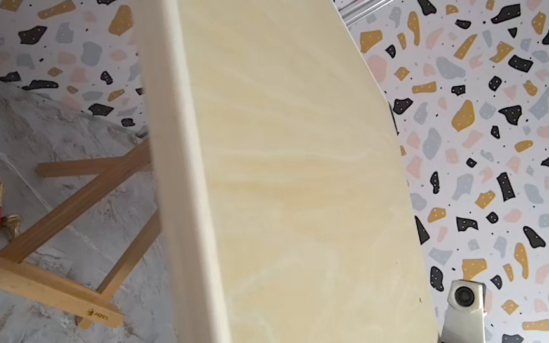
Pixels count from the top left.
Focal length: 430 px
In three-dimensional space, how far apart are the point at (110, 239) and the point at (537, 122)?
Measured in 3D, the distance from the point at (110, 239) to the point at (537, 122) is 82.5 cm.
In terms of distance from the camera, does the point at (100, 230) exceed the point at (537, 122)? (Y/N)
N
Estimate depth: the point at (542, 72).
The point at (542, 72) is at a depth of 85.6 cm.
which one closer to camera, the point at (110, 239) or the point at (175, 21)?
Between the point at (175, 21) and the point at (110, 239), the nearer to the camera turns out to be the point at (175, 21).
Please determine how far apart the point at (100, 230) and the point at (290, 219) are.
The point at (100, 230) and the point at (290, 219) sit about 64.8 cm from each other.
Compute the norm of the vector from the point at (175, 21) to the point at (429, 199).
The vector from the point at (175, 21) to the point at (429, 199) has a length of 87.7 cm.
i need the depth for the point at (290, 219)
The depth of the point at (290, 219) is 10.1 cm.
